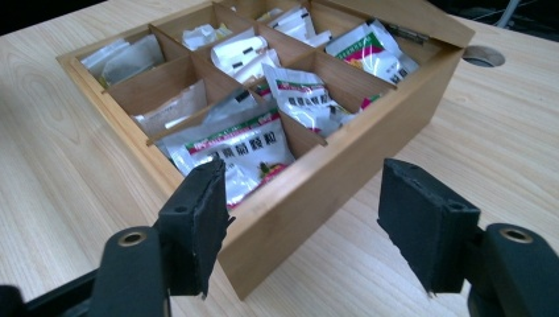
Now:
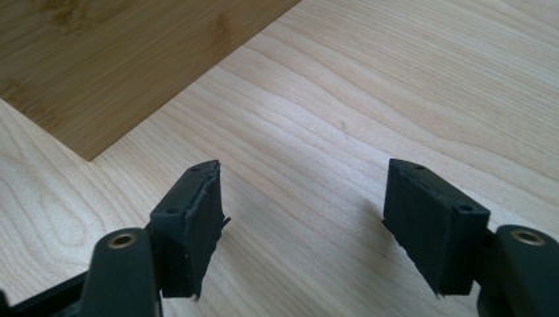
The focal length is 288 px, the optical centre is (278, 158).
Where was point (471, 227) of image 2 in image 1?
on the gripper
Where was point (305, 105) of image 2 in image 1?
[393, 266]
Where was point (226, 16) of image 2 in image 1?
[337, 197]
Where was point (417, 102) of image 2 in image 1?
hidden
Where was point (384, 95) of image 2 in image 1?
hidden
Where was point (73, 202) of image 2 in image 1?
out of view
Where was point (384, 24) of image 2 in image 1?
hidden
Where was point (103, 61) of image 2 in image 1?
[274, 245]
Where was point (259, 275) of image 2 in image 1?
out of view
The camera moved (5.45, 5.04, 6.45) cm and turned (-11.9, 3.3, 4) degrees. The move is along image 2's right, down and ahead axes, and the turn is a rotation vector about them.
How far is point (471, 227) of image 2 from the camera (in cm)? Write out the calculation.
In image 1: it moves with the camera, so can't triangulate
Depth ~ 6.2 cm
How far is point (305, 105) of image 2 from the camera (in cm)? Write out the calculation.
In image 1: (393, 266)
Lens distortion: small
Corrected for the turn = (393, 266) rotated by (11.9, -3.3, -4) degrees = (374, 193)
Shift in y = 193 - 105 = 88 px
Pixels from centre = 193 - 158 = 35 px
Depth = (focal length * move down - pixels from centre * move ahead) / shift = (288 * 5.04 - 35 * 6.45) / 88 = (1451.52 - 225.75) / 88 = 1225.77 / 88 = 13.9 cm
